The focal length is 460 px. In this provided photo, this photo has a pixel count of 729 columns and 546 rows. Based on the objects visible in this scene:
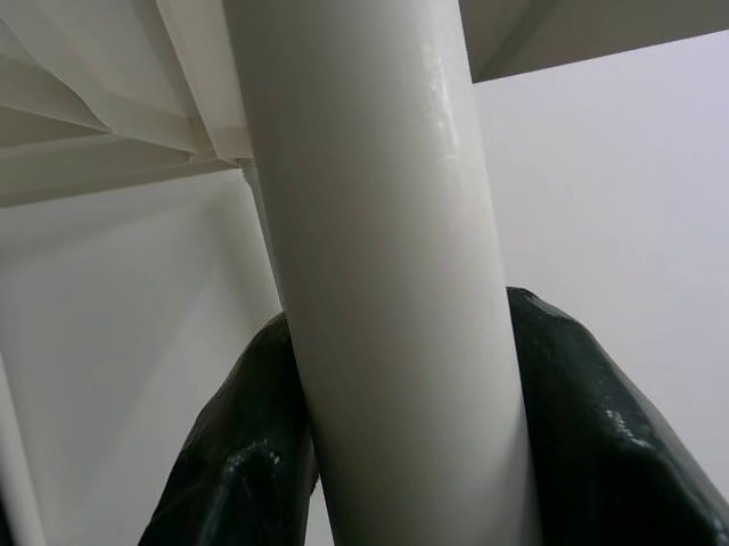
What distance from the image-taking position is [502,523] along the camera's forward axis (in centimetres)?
6.0

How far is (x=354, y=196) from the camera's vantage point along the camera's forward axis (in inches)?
2.28

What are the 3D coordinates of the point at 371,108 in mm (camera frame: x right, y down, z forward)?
(1, -20, 57)

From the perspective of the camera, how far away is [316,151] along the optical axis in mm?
59

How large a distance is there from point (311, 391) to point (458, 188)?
0.035 meters

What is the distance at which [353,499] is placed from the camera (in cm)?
6.5

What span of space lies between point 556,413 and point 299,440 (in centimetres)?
3.6

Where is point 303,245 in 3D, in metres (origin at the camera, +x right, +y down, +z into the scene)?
(-0.008, -0.003, 0.062)

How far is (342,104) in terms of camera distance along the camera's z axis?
0.057m

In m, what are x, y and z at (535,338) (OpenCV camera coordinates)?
(0.025, 0.010, 0.066)

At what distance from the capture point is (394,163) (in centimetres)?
5.8

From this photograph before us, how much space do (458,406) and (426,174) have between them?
0.098 feet

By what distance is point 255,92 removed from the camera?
0.062 m

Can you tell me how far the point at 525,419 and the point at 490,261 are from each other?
2.4 centimetres

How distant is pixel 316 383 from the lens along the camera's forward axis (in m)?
0.065

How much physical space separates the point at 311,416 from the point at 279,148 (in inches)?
1.52

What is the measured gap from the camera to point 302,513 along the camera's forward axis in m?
0.068
